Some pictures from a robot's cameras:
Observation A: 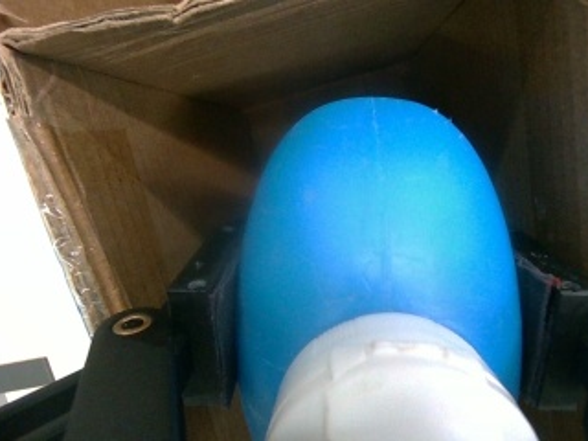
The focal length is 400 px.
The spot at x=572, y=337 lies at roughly 6.7 centimeters from the camera.
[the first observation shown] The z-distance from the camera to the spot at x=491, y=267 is 7.2 centimeters.
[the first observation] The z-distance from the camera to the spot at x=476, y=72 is 11.6 centimeters.
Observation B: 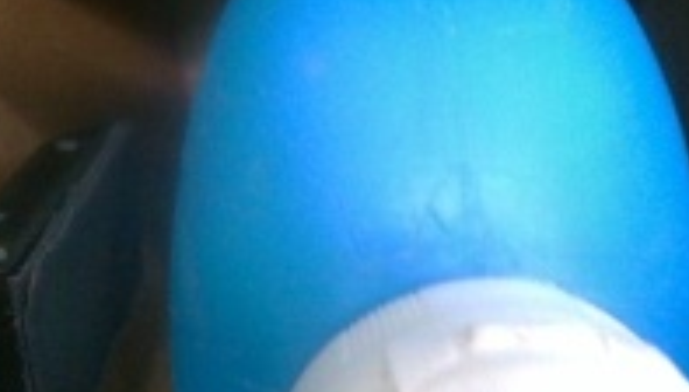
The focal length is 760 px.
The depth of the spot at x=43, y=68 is 11.3 centimeters.
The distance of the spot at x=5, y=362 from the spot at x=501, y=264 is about 4.4 centimeters.
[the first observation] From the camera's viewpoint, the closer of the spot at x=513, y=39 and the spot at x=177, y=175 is the spot at x=513, y=39.
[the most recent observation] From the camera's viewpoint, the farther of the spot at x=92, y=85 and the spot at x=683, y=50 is the spot at x=92, y=85.
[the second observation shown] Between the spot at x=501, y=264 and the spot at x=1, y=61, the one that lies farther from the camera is the spot at x=1, y=61.
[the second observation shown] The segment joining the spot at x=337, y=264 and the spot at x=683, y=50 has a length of 6.2 centimeters.
